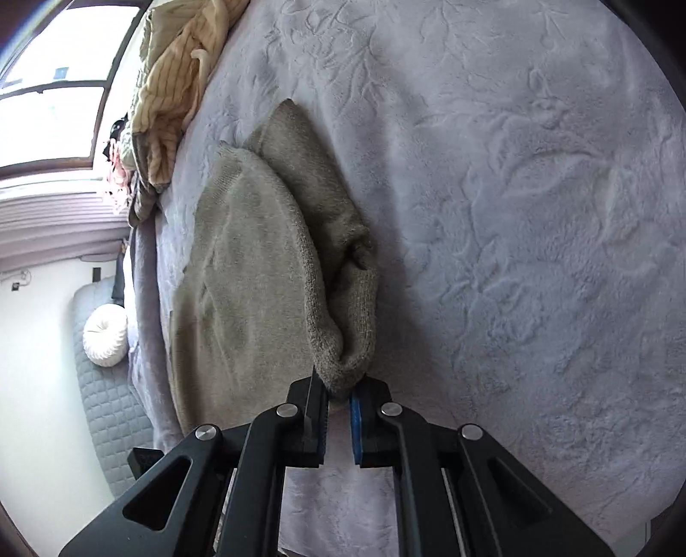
[request] What depth would a depth sensor at the camera report for the spot at pixel (522,185)?
[reply] From the lens, the spot at pixel (522,185) is about 8.4 cm away.
[request] Is the spot at pixel (368,265) nearer to the camera than the spot at pixel (262,304), or the other way round?
[reply] Of the spot at pixel (262,304) and the spot at pixel (368,265), the one in front from the camera's view is the spot at pixel (368,265).
[request] Next: depth of the spot at pixel (267,200) minus depth of the spot at pixel (350,169).
[reply] The additional distance from the camera to the spot at pixel (267,200), beyond the spot at pixel (350,169), is 3.9 cm.
[request] Distance of the spot at pixel (520,346) from the lens?
[reply] The camera sees the spot at pixel (520,346) at a depth of 8.9 cm.
[request] Taking 5.8 cm as the threshold, is the spot at pixel (470,410) beyond it from the camera? Write 1 for yes and 0 for no.
[reply] 1
